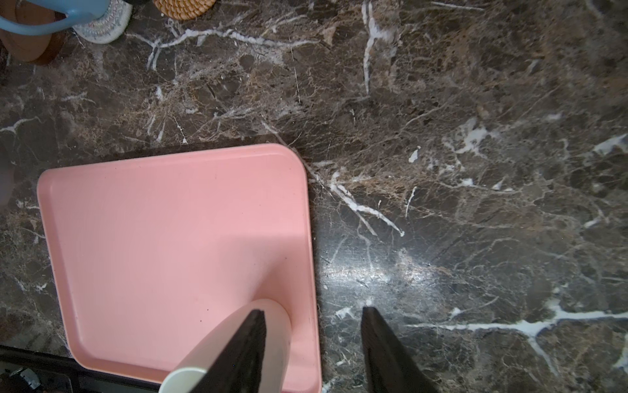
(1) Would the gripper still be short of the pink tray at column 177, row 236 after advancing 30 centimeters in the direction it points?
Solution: nope
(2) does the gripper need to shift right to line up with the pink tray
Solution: nope
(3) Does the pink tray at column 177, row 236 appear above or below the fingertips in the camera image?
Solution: above
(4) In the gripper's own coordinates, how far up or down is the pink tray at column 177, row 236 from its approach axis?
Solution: 7.4 centimeters down
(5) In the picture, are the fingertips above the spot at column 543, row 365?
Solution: yep
